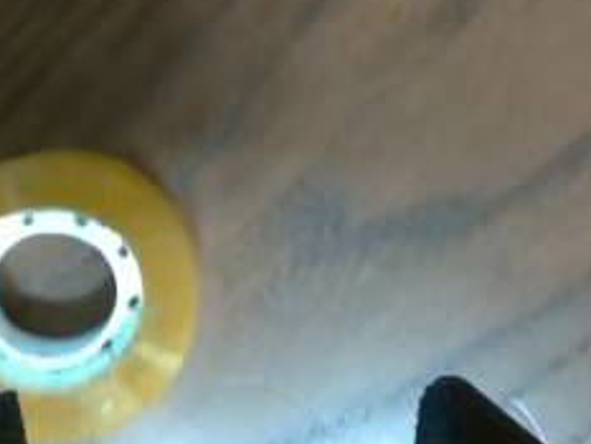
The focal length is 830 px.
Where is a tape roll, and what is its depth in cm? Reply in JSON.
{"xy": [90, 379], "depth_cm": 15.8}
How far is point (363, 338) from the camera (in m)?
0.172
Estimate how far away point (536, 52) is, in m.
0.169
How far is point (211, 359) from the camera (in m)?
0.172
